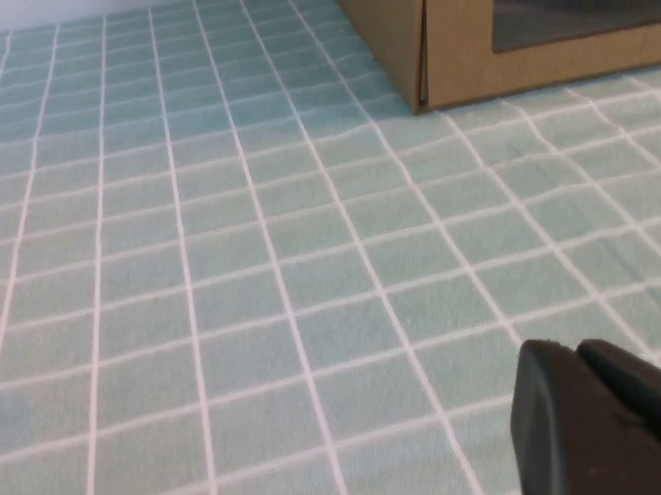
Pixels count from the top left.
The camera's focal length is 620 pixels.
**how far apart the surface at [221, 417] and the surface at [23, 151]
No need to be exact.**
0.29m

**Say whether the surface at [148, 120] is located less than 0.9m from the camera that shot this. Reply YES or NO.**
YES

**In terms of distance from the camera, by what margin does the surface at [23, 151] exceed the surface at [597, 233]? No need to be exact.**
0.12m

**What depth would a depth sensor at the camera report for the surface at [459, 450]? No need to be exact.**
0.25m

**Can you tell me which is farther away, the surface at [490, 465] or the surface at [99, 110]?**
The surface at [99, 110]

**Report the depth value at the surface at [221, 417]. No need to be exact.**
0.27m

